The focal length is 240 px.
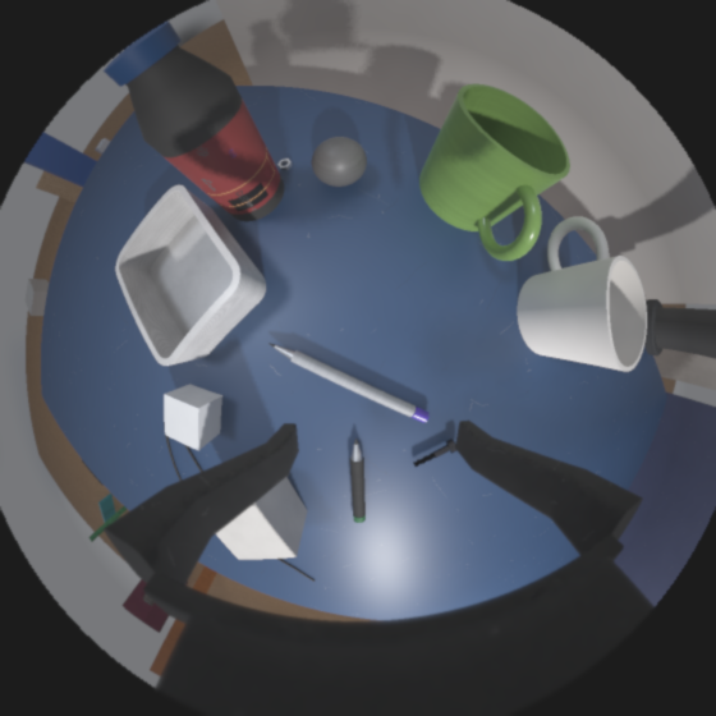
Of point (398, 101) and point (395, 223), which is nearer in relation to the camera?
point (395, 223)

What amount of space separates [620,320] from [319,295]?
0.786 feet

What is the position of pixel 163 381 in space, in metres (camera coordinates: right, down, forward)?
(-0.179, 0.022, 0.170)

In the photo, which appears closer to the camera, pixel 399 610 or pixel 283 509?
pixel 283 509

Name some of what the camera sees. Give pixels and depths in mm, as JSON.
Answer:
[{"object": "tray", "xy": [186, 278], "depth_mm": 157}, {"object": "mug", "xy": [581, 306], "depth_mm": 98}, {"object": "pen", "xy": [353, 384], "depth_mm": 164}, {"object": "cube", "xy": [267, 526], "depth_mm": 125}, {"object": "marker", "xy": [358, 483], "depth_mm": 171}, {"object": "bolt", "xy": [437, 451], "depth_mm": 173}]

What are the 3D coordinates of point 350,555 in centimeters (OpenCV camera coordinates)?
(-0.7, 21.0, 19.6)

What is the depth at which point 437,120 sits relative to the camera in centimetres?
30.3

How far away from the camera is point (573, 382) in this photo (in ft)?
0.583

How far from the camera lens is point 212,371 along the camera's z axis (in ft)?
0.556

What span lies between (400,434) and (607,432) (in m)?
0.311

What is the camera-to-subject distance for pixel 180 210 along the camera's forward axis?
132mm

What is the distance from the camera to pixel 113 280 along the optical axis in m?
0.155

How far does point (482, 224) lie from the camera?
0.444 feet

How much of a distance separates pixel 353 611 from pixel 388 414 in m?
0.343

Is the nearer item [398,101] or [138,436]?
[138,436]

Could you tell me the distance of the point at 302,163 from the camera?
15.0 centimetres

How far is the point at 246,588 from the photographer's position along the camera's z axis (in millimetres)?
1330

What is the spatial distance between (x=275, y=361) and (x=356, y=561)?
0.230 m
